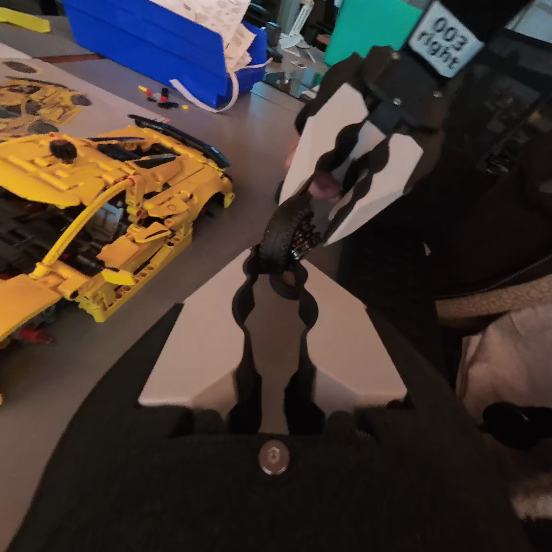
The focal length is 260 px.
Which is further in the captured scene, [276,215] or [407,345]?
[276,215]

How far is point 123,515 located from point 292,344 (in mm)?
168

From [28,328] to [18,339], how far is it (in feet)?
0.071

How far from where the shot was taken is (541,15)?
4.595m

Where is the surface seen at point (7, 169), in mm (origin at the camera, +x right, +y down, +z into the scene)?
(-149, -59, 147)

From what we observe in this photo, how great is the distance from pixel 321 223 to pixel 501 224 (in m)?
0.185

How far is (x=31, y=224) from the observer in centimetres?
15.9

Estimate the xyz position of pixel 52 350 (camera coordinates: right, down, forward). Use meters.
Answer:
(-0.134, 0.045, 0.157)

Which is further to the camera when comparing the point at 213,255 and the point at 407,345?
the point at 213,255

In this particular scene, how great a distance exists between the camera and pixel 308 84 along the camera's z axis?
79.1cm

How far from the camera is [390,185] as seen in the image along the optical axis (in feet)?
0.515

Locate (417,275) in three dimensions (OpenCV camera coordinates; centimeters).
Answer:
(15.2, -0.1, 26.9)

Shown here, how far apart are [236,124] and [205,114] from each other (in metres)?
0.052

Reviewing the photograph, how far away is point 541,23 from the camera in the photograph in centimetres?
462.9

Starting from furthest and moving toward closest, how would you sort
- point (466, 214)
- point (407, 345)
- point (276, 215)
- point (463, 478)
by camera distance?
1. point (466, 214)
2. point (276, 215)
3. point (407, 345)
4. point (463, 478)

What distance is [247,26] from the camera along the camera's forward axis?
0.517 m

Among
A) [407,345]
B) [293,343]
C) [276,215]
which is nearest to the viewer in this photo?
[407,345]

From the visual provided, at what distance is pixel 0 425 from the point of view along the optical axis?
13.0cm

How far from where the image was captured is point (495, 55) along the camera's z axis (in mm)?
922

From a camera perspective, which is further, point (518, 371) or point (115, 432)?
point (518, 371)

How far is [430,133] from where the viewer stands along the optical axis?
0.179m

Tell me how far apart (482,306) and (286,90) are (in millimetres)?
675

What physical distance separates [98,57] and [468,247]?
25.66 inches
